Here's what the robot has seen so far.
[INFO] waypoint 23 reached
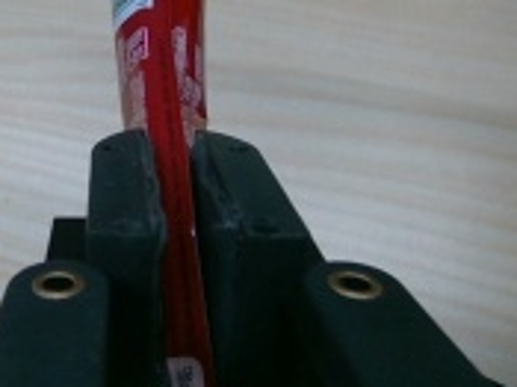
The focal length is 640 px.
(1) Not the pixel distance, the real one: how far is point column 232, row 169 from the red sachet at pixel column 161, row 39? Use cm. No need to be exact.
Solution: About 3cm.
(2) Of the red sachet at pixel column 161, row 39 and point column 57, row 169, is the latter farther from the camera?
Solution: Yes.
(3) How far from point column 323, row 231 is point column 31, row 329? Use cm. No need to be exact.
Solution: About 16cm.
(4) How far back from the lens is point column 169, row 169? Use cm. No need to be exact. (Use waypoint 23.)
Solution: About 10cm.
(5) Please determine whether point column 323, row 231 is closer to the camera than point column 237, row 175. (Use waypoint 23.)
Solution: No.
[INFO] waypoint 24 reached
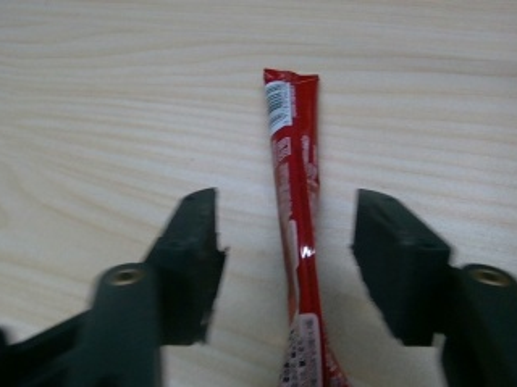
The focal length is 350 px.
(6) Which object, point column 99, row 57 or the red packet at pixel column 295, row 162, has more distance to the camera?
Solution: Point column 99, row 57.
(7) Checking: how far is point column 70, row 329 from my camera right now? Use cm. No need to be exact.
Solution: About 6cm.
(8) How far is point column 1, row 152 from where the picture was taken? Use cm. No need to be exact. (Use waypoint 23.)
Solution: About 23cm.
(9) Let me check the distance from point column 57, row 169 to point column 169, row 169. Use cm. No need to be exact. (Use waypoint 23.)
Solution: About 14cm.
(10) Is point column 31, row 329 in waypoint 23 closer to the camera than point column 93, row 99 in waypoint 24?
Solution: Yes.
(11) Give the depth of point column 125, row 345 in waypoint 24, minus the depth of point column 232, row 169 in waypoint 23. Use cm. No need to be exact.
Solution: -4cm.
